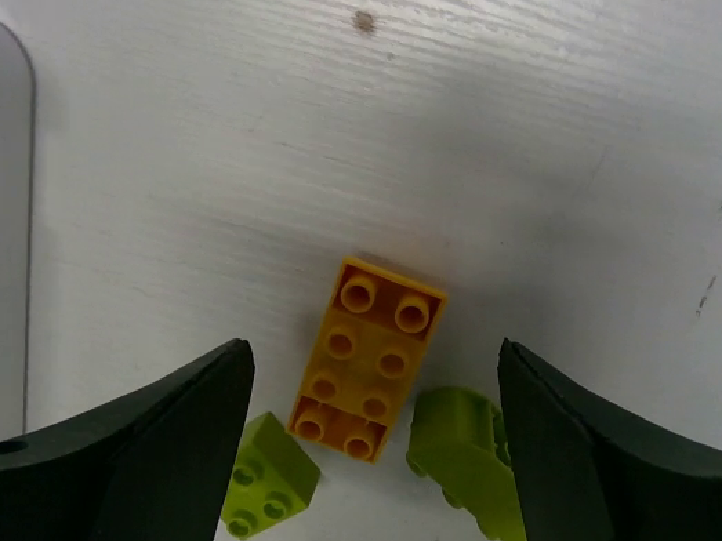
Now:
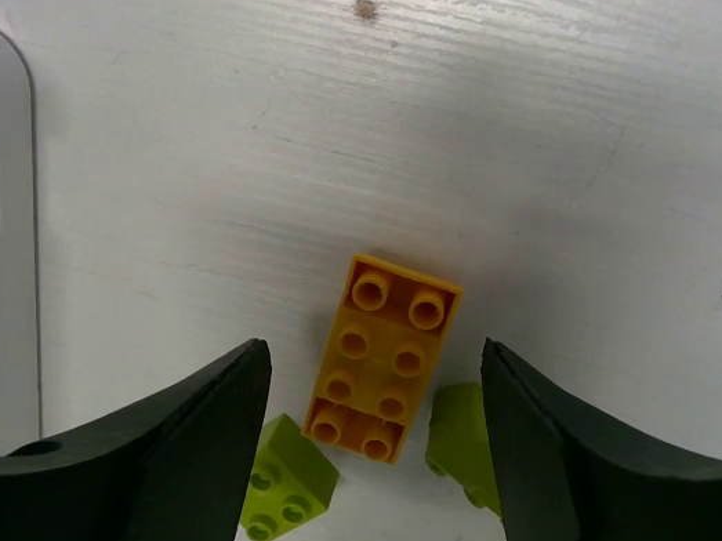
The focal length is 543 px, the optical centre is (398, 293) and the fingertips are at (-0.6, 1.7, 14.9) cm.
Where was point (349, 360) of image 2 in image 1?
[336, 361]
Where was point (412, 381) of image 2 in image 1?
[395, 383]
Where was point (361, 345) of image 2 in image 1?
[348, 346]
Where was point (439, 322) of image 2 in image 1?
[424, 326]
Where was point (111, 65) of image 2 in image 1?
[111, 64]
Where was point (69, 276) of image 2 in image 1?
[62, 269]
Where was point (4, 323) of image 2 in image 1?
out of view
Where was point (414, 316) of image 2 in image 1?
[400, 320]
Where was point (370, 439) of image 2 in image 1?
[353, 438]
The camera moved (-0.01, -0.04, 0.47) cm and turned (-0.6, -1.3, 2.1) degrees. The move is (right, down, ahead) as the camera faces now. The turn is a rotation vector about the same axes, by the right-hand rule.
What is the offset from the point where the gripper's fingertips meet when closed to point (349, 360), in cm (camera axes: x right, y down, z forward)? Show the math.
In image 1: (336, 361)
Lens distortion: small
Corrected for the turn = (336, 361) rotated by (0.6, 1.3, -2.1) degrees = (351, 357)
Disparity in y = 357 − 360 = -3 px, too small to triangulate
Depth by eye ≈ 15.5 cm
Right of the camera = (x − centre x) × depth ÷ focal length = (349 − 398) × 15.5 ÷ 543 = -1.4 cm
Down from the camera = (y − centre y) × depth ÷ focal length = (360 − 293) × 15.5 ÷ 543 = 1.9 cm
Offset = (right, down, depth) − fingertips = (-1.4, 1.9, 15.5) − (-0.6, 1.7, 14.9) = (-0.8, 0.2, 0.6) cm
Between the fingers? yes
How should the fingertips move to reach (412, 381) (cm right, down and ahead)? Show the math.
In image 1: (395, 383)
Lens distortion: small
Corrected for the turn = (395, 383) rotated by (0.6, 1.3, -2.1) degrees = (411, 377)
Disparity in y = 377 − 381 = -4 px, too small to triangulate
Depth by eye ≈ 15.6 cm
Right of the camera = (x − centre x) × depth ÷ focal length = (412 − 398) × 15.6 ÷ 543 = 0.4 cm
Down from the camera = (y − centre y) × depth ÷ focal length = (381 − 293) × 15.6 ÷ 543 = 2.5 cm
Offset = (right, down, depth) − fingertips = (0.4, 2.5, 15.6) − (-0.6, 1.7, 14.9) = (1.0, 0.8, 0.7) cm
Between the fingers? maybe
